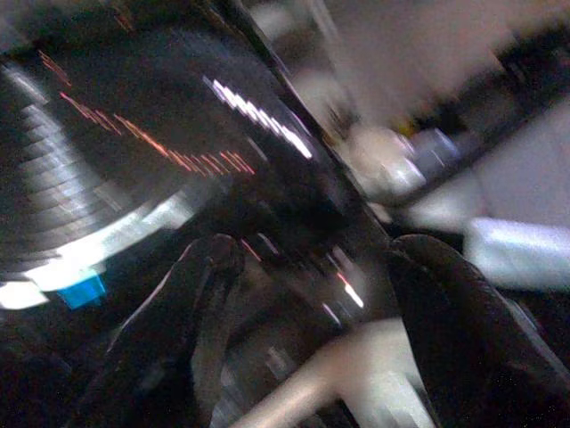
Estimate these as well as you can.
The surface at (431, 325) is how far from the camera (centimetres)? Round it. Depth: 8 centimetres.
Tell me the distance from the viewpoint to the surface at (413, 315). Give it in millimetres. The camera is 88 millimetres from the surface at (413, 315).
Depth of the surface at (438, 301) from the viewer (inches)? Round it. It's about 3 inches away.
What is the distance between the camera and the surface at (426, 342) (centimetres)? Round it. I'd estimate 8 centimetres.
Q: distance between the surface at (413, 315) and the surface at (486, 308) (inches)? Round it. The distance is about 1 inch.
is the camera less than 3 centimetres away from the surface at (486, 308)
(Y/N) N
